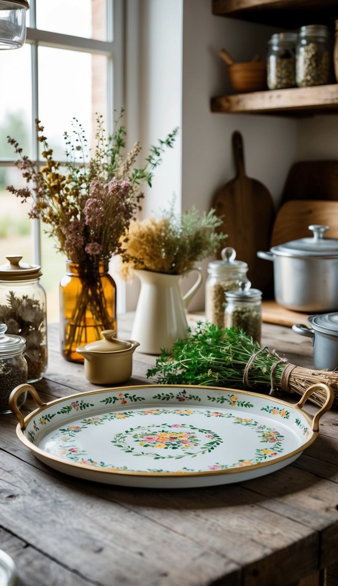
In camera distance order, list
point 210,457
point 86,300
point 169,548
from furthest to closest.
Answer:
1. point 86,300
2. point 210,457
3. point 169,548

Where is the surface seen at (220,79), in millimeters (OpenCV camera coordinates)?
(159, -661, 1936)

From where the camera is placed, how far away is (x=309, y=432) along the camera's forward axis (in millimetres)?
900

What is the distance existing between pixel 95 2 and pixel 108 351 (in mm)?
1164

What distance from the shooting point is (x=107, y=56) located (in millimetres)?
1884

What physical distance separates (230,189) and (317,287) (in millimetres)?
477

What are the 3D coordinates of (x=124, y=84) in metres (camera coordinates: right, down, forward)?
(-0.14, -0.65, 1.93)

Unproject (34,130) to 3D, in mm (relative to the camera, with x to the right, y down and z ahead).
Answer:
(-371, -449, 1729)

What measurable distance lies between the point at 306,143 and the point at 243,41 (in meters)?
0.40

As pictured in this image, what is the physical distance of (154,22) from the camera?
187 cm

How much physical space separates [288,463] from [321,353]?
0.34 meters

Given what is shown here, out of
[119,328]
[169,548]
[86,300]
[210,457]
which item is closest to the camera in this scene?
[169,548]

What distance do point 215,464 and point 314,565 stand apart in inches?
7.0

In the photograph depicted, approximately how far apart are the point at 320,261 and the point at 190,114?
0.60 m

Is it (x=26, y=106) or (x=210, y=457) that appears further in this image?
(x=26, y=106)

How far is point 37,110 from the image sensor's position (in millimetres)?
1744

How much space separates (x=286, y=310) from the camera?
1.86m

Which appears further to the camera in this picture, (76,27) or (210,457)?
(76,27)

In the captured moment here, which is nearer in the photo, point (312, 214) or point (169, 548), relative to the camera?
point (169, 548)

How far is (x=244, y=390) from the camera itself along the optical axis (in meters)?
1.15

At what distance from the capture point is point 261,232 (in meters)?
2.09

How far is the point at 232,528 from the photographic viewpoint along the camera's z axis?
2.22 ft

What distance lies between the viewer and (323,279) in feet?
5.42
